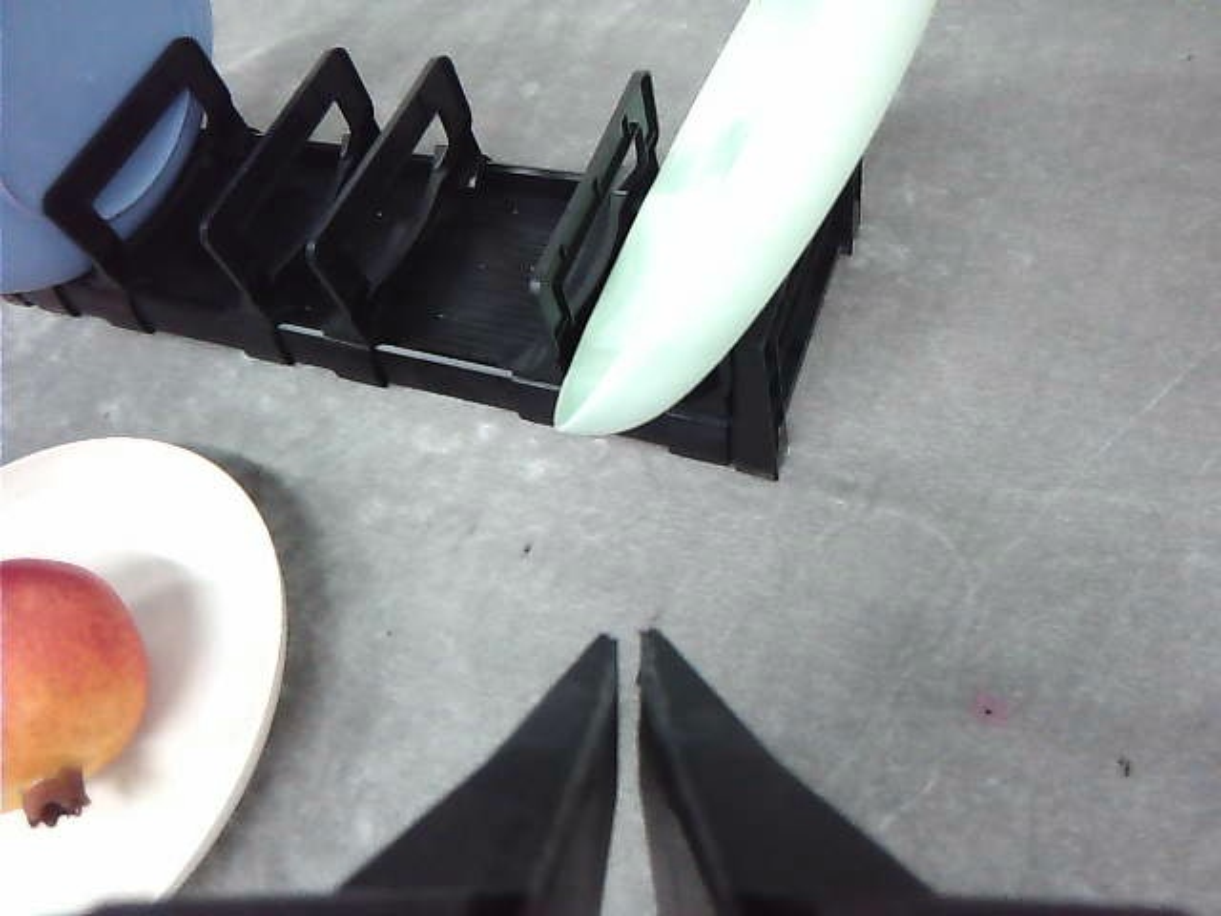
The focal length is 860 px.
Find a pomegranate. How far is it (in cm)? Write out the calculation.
Location: (73, 666)
Endpoints: (74, 565), (74, 813)
Size in pixels = 813 - 565 = 248 px
True size ≈ 7.8 cm
Depth = focal length · true size / size in pixels = 860 · 7.8 / 248 = 27.0 cm
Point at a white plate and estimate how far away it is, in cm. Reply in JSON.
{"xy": [138, 510], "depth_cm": 34.1}
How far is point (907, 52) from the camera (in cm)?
18.2
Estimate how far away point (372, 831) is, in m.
0.28
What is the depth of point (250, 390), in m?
0.38
